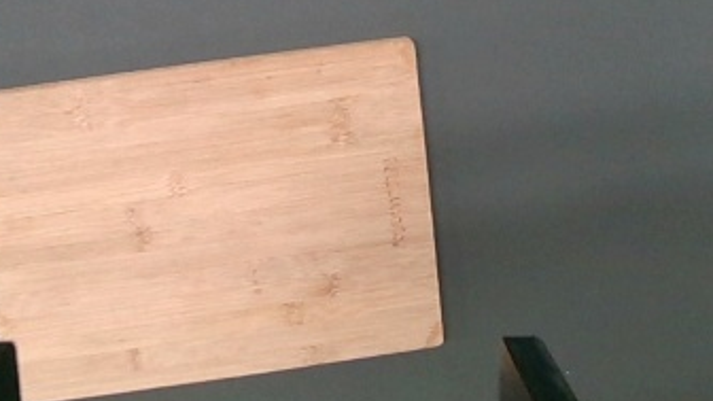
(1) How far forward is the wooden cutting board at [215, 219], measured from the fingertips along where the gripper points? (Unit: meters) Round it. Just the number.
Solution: 0.43
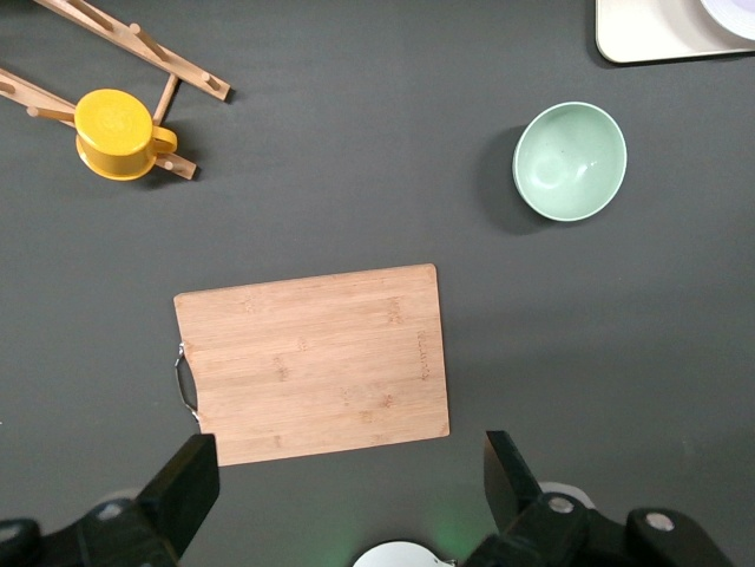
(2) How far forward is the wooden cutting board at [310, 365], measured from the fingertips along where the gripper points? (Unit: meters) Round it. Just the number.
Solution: 0.43
